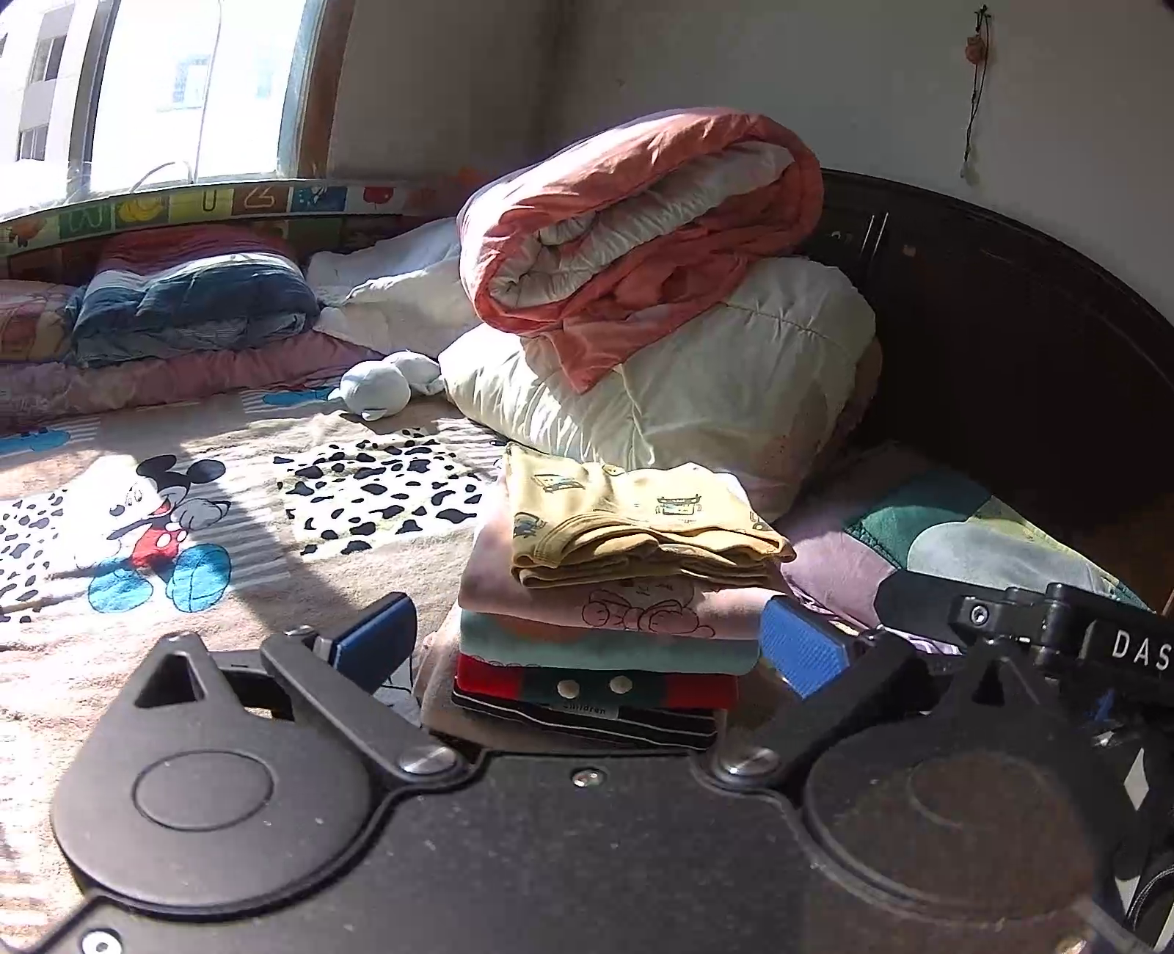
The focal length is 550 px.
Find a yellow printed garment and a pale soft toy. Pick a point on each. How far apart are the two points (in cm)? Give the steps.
Yellow printed garment: at (632, 522), depth ≈ 35.1 cm
Pale soft toy: at (382, 386), depth ≈ 86.9 cm
Offset across the image ≈ 41.6 cm
Depth offset = 86.9 − 35.1 = 51.8 cm
Distance = √(offset across the image² + depth offset²) = √(41.6² + 51.8²) = 66.4 cm
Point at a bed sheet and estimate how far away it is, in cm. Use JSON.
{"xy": [162, 529], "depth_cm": 51.0}
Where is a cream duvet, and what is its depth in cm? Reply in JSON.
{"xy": [705, 397], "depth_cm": 66.3}
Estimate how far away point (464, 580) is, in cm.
29.9
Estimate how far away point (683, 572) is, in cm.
31.7
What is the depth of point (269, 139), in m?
1.161
